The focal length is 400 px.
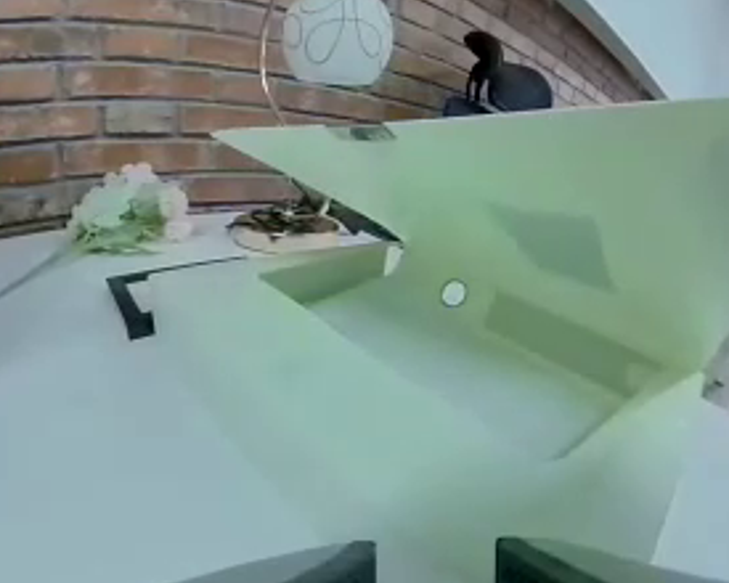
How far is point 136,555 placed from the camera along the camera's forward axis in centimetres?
13.9

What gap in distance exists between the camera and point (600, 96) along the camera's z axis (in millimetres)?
1369

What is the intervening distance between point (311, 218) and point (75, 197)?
1.240 ft

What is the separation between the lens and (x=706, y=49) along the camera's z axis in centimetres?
162.2

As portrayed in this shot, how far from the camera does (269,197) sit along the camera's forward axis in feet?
2.551

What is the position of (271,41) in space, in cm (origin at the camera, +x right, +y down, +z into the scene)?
(-17.1, -44.0, 66.5)

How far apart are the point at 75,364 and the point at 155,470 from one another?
0.417ft

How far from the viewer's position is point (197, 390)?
0.243 meters

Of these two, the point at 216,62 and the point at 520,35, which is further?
the point at 520,35

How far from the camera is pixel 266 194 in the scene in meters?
0.772

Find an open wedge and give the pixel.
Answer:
[645, 247]

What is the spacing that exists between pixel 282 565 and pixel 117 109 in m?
0.696

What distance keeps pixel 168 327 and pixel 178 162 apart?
1.555 ft

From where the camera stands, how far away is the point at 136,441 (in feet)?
0.652

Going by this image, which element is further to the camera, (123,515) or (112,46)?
(112,46)

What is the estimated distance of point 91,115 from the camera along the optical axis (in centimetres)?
54.6

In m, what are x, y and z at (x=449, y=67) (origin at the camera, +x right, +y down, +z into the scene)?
(0.189, -0.550, 0.911)

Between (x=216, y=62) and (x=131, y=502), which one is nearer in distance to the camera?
(x=131, y=502)
